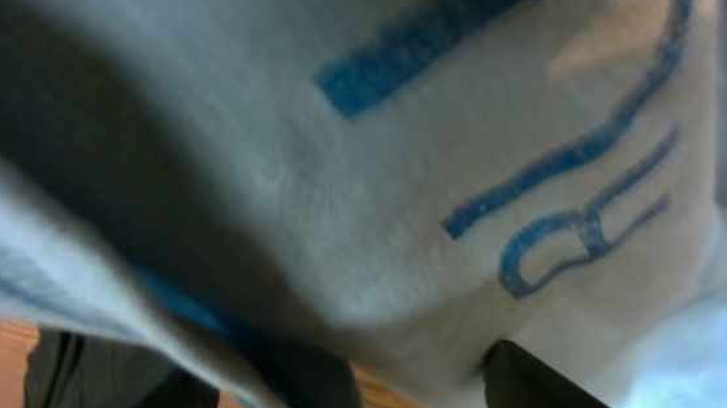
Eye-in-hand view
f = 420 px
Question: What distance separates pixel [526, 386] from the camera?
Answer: 2.9 in.

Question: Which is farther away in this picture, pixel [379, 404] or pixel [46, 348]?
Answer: Pixel [46, 348].

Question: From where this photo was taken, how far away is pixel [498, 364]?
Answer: 3.5 in.

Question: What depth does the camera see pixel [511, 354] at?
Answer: 3.3 in.

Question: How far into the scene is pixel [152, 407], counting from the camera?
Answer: 2.5 in.

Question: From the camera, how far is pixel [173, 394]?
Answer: 2.8 in.

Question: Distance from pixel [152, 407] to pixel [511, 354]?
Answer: 2.6 in.

